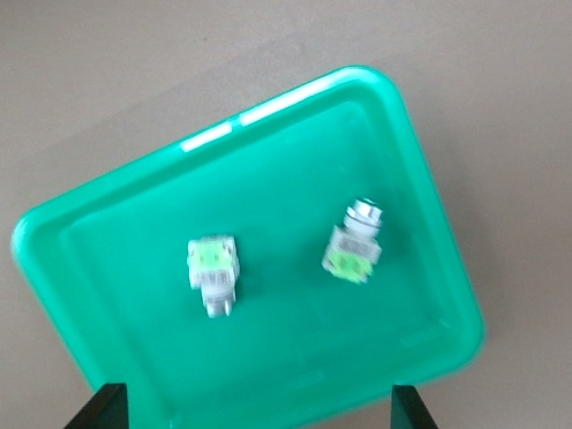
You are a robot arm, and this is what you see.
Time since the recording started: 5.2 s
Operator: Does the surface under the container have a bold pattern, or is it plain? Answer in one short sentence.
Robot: The surface is a plain greyish brown with no bold pattern.
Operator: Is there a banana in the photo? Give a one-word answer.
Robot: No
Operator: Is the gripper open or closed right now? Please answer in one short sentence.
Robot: The gripper is open, with its two dark fingers spread apart.
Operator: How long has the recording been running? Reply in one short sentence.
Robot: The recording has been running for 5.2 s.
Operator: Any idea how far pixel (x=9, y=20) is from the tray located at (x=45, y=256)?
Robot: 0.189 metres
Operator: What distance separates pixel (x=9, y=20) from the camera?
Robot: 0.354 metres
Operator: In this picture, how far from the camera is pixel (x=416, y=173)?
Robot: 0.350 metres
